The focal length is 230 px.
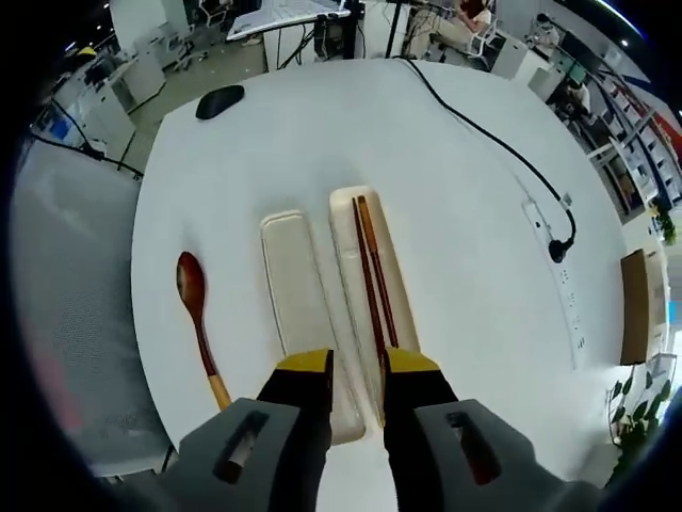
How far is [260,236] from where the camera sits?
0.736 ft

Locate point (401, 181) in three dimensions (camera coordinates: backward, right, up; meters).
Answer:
(-0.261, 0.058, 0.080)

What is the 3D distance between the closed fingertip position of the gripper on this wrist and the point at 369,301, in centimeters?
7.8

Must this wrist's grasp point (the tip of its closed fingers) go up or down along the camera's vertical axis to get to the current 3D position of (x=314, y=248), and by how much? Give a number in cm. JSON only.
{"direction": "up", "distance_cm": 5.5}

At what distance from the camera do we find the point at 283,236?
0.740 feet

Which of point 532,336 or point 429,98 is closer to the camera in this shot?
point 532,336

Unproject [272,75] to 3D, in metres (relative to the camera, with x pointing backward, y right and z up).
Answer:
(-0.347, -0.170, 0.362)

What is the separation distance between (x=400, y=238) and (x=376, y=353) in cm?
11.9

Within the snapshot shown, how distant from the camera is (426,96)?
34.3 cm

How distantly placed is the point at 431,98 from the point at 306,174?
295mm

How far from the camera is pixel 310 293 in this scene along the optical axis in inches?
8.18

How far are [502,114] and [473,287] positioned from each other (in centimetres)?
43.0

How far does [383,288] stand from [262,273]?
119mm

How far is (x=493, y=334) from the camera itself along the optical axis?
204mm

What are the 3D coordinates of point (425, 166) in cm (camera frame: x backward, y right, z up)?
(-27.3, 9.5, 10.7)

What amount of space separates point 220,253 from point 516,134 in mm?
564

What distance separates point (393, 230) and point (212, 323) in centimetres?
21.6

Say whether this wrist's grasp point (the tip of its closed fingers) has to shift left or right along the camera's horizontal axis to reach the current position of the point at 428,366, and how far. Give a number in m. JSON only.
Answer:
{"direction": "right", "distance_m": 0.023}

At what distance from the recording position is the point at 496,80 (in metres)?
0.455

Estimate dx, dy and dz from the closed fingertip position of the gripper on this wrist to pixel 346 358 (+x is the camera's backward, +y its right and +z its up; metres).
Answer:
(-0.062, -0.017, -0.046)

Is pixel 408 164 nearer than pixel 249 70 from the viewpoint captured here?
Yes

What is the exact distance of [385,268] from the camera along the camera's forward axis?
21.1 centimetres

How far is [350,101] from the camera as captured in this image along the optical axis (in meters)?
0.314

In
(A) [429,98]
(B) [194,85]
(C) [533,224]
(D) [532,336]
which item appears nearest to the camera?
(D) [532,336]

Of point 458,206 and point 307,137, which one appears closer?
point 458,206

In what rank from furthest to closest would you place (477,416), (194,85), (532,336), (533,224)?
(194,85) → (533,224) → (532,336) → (477,416)

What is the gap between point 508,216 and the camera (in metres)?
0.260
